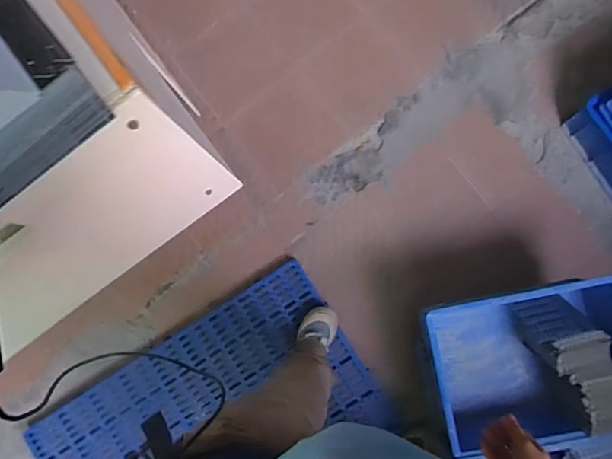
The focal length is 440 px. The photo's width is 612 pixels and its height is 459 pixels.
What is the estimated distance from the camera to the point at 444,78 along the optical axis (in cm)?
140.1

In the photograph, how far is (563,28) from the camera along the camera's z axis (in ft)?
4.57

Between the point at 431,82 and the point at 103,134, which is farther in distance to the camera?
the point at 431,82

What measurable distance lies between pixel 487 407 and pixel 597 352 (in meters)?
0.32

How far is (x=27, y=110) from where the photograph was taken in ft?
1.17

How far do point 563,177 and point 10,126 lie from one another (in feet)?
4.90

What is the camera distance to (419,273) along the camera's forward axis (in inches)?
56.66

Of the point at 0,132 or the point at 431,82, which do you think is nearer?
the point at 0,132

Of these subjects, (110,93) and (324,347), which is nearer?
(110,93)

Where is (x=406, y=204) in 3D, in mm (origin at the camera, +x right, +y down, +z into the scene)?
(337, -83, 1441)

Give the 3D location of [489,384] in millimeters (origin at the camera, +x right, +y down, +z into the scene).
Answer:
(495, 417, 1153)

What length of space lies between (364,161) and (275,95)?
398 mm

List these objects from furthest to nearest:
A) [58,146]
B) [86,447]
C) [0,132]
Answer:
[86,447] > [58,146] > [0,132]

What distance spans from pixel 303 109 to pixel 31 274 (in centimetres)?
106.6

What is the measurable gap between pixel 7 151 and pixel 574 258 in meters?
1.38

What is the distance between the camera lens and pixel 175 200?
0.73 m

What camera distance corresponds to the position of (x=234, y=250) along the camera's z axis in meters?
1.46

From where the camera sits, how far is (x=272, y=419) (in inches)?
29.17

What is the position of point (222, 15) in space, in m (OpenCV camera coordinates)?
(-0.285, -0.736, 1.528)

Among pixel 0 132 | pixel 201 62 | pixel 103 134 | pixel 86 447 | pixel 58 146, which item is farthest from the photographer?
pixel 201 62

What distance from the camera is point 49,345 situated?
4.685 feet

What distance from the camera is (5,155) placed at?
1.255ft

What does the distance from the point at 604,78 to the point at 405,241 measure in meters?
0.76
